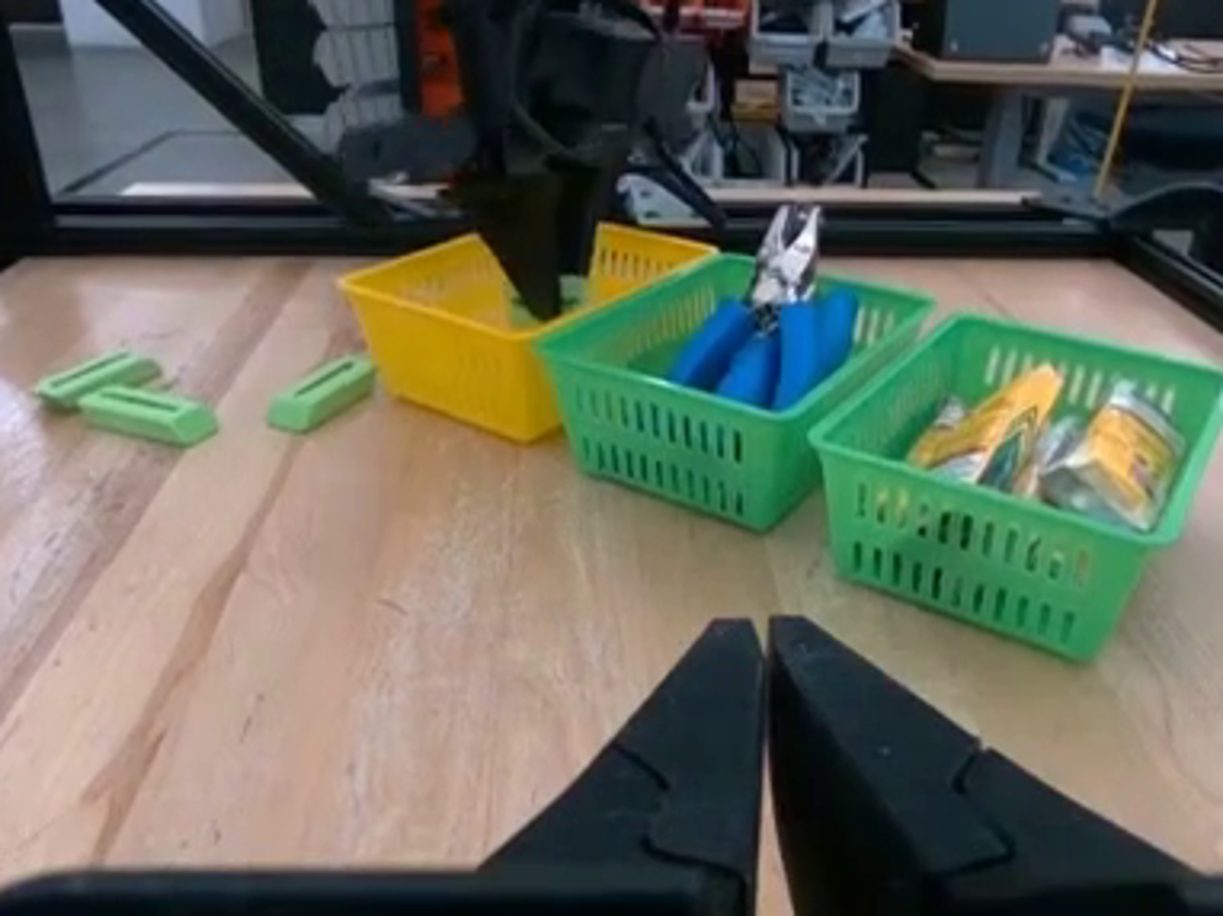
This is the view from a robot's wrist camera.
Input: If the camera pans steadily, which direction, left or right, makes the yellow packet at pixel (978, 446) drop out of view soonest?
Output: left
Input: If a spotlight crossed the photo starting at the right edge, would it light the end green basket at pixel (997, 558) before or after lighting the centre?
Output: before
